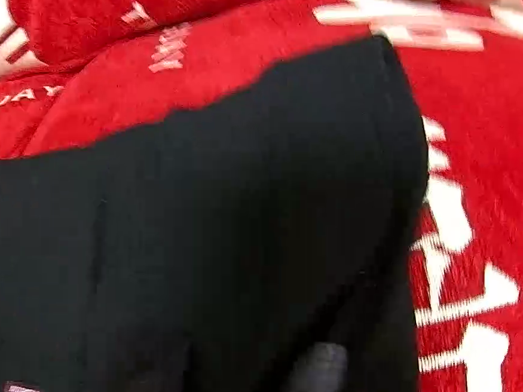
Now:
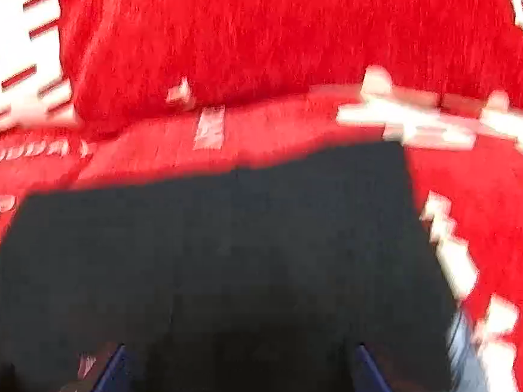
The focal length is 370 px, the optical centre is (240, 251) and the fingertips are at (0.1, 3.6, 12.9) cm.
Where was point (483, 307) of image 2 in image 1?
[481, 275]
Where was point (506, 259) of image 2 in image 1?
[515, 204]
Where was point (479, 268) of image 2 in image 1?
[481, 218]
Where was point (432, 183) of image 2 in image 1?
[427, 99]
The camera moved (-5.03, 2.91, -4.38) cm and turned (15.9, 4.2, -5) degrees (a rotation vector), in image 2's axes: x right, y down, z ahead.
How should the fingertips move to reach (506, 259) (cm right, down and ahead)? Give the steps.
Match in image 1: (515, 204)
Lens distortion: too large to triangulate
Estimated depth ≈ 22.0 cm
Right of the camera ≈ 19.5 cm
Down from the camera ≈ 0.6 cm
From the fingertips = (right, down, depth) - fingertips = (19.5, 0.6, 22.0) - (0.1, 3.6, 12.9) = (19.4, -3.0, 9.1) cm
Between the fingers? no
